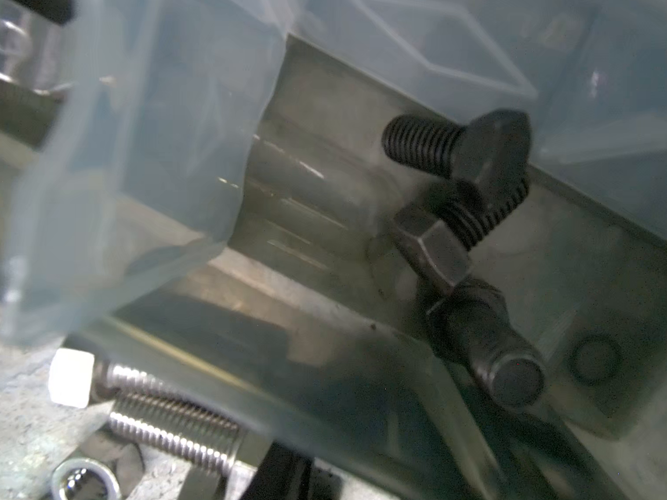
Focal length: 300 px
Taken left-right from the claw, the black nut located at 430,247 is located 1.8 centimetres right.
